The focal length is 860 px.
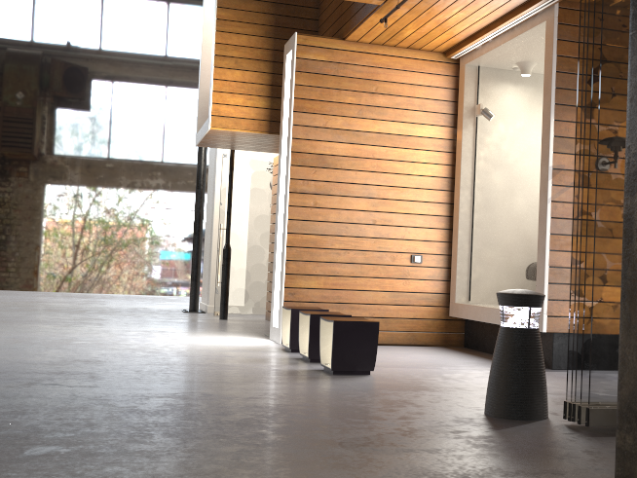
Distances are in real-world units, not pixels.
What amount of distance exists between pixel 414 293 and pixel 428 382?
285cm

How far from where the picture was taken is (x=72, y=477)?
3.06 metres

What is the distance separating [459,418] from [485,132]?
4842 mm

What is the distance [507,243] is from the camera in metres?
8.85

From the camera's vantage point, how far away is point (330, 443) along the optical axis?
3.78 meters

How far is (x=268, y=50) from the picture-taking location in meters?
9.70

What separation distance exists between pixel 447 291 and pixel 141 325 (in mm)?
3609

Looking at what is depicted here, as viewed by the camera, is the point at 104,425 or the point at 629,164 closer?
the point at 629,164

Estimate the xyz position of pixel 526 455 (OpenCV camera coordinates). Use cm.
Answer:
(89, 93, 367)

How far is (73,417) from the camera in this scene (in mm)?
4202

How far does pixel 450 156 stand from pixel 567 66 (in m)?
2.12

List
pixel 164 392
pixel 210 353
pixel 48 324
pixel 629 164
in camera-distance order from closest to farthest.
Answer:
pixel 629 164 → pixel 164 392 → pixel 210 353 → pixel 48 324

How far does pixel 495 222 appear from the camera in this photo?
348 inches

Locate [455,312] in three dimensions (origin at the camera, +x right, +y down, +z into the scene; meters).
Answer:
(1.39, 0.75, 8.69)

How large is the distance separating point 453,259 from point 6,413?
5.44 metres

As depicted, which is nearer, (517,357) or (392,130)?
(517,357)

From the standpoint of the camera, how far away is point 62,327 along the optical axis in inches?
369

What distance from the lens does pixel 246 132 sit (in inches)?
381

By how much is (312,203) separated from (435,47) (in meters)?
2.05

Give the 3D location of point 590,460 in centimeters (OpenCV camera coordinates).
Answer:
(115, 94, 359)

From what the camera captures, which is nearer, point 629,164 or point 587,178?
point 629,164

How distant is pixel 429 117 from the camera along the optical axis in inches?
349

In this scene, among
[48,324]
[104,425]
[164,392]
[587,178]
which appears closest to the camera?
[104,425]
